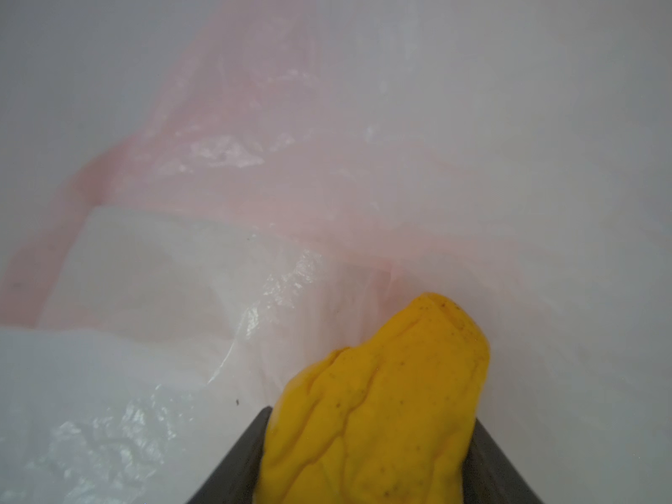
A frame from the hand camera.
Query: Which of pixel (29,425) and pixel (445,432) is at the greater distance from the camera?
Result: pixel (29,425)
Query: If you measured from the camera, would pixel (481,148) or pixel (160,75) be closer?
Result: pixel (481,148)
Query: Taking 36 centimetres as the threshold, is pixel (40,326) beyond it from the camera?
Result: no
Query: what depth is pixel (552,160) at
I need it in cm. Number only.
Result: 11.2
